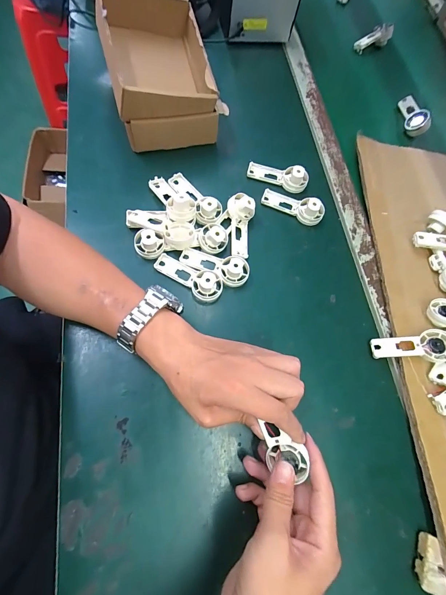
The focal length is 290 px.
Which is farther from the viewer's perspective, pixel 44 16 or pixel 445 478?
pixel 44 16

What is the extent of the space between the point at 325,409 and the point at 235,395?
0.508ft

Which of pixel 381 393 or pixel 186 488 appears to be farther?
pixel 381 393

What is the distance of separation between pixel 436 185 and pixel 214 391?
51.1 cm

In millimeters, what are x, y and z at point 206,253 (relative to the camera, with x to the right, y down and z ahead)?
(-23, -59, 394)

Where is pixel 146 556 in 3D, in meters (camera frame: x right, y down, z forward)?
(-0.074, 0.251, 0.280)

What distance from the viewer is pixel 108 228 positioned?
0.404 m

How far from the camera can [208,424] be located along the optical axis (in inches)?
10.91

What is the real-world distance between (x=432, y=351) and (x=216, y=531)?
0.320m

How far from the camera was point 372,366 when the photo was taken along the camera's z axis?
1.204 ft

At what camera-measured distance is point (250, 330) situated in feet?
1.243

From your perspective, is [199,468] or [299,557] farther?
[199,468]

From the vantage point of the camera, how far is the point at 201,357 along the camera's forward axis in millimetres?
284

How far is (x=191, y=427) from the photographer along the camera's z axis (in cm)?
32.5

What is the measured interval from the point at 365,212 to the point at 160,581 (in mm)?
532

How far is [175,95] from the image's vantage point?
0.374 metres

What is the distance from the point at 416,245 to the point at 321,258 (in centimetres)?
14.4

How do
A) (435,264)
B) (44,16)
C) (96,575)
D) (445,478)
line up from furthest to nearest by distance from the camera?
(44,16)
(435,264)
(445,478)
(96,575)

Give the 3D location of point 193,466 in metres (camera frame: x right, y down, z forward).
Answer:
(-0.032, 0.183, 0.313)

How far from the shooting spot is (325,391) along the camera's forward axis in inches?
13.95

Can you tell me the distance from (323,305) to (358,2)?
0.865 meters

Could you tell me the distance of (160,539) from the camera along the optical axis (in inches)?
11.28

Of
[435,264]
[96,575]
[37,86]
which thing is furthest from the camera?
[37,86]
